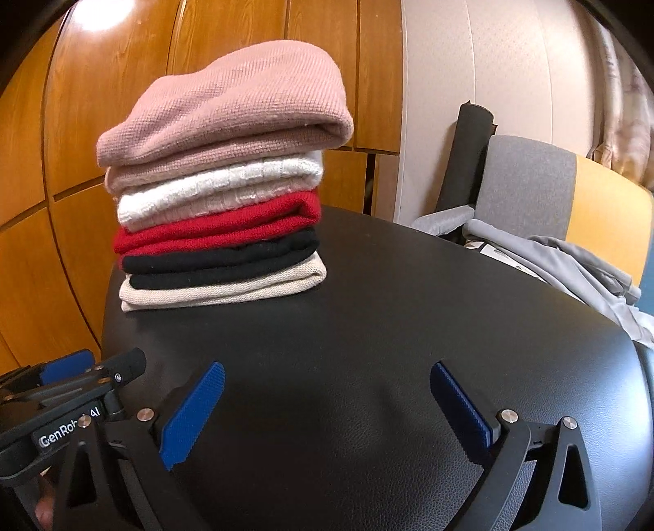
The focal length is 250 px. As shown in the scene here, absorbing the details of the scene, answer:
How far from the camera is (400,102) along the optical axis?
3.473 feet

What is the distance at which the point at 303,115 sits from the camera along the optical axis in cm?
14.2

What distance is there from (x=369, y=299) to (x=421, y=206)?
1237 millimetres

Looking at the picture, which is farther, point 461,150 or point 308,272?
point 461,150

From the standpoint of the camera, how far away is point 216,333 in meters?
0.188

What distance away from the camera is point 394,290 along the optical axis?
0.820 ft

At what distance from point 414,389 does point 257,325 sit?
5.14 inches

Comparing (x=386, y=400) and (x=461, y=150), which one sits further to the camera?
(x=461, y=150)

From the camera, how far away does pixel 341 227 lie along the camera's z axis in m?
0.414

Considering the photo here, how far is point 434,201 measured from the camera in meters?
1.209

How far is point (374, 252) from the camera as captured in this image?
33.1 centimetres

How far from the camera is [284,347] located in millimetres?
181

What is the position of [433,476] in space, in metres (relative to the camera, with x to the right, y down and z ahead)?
(0.055, 0.099, 0.093)

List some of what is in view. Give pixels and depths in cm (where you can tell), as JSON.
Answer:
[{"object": "black leather table", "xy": [388, 327], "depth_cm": 20.2}, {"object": "loose grey garment", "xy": [572, 270]}, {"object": "pink sweater", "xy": [229, 110], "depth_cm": 13.3}]

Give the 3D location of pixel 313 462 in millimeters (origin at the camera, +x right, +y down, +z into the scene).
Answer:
(-7, 90, 104)

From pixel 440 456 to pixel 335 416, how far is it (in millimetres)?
66

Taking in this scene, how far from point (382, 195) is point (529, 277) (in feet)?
3.568

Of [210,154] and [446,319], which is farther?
[446,319]
